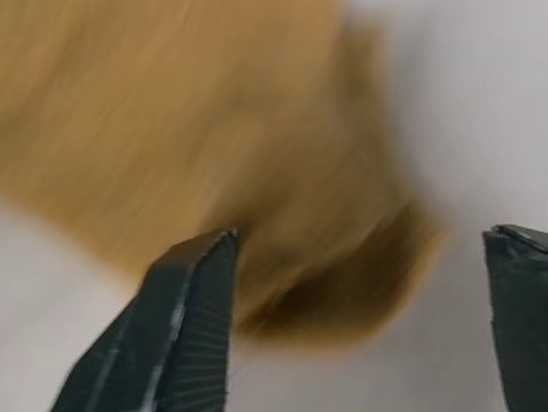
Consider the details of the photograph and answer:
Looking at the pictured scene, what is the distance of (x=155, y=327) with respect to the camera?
0.07m

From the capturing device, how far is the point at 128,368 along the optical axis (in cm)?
6.5

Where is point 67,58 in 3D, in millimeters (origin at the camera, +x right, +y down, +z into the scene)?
(-53, -38, 146)

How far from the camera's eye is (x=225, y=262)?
91 millimetres

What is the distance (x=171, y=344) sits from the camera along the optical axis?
0.07 m

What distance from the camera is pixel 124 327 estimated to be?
0.229 feet

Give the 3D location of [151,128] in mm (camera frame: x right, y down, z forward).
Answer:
(-29, -18, 133)

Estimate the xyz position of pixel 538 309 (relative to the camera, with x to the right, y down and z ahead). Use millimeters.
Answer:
(36, 14, 75)

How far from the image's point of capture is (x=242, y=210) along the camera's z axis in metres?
0.11

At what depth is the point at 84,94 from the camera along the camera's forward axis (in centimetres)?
14.1

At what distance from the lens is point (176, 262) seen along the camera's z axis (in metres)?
0.08

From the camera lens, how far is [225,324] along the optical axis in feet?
0.29
